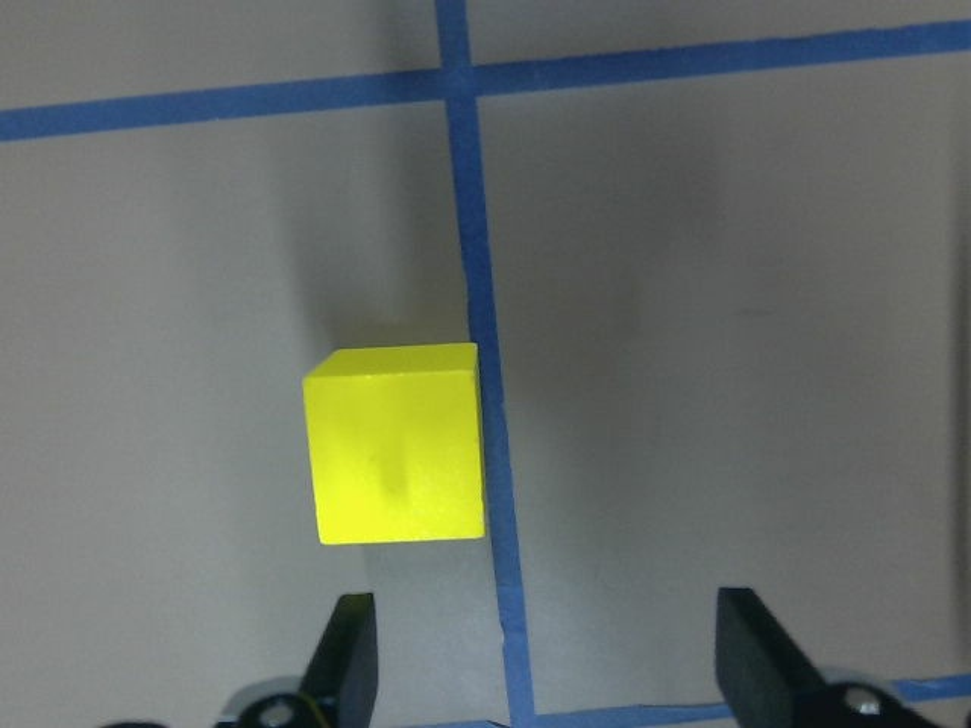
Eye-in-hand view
<question>The block: does the gripper go up or down in its camera picture to point straight at it?</question>
<answer>Up</answer>
<question>Which way is the block from the fingertips, left or right, and how far?</question>
<answer>Left by 41 mm</answer>
<question>After going 80 mm forward, am I still short of the block?</question>
<answer>No</answer>
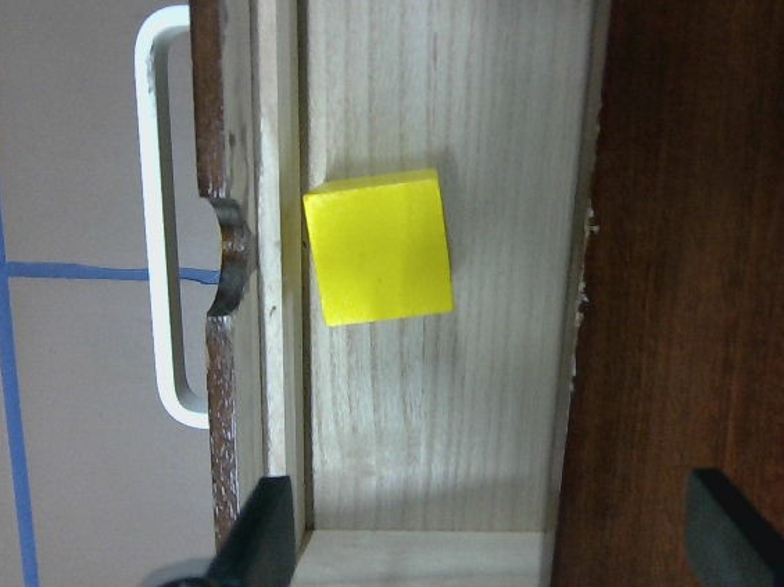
<question>The block: does the gripper go up or down in its camera picture to point straight at it?</question>
<answer>Up</answer>
<question>Which way is the block from the fingertips, left or right, and how far?</question>
<answer>Left by 34 mm</answer>
<question>After going 50 mm forward, am I still short of the block?</question>
<answer>Yes</answer>
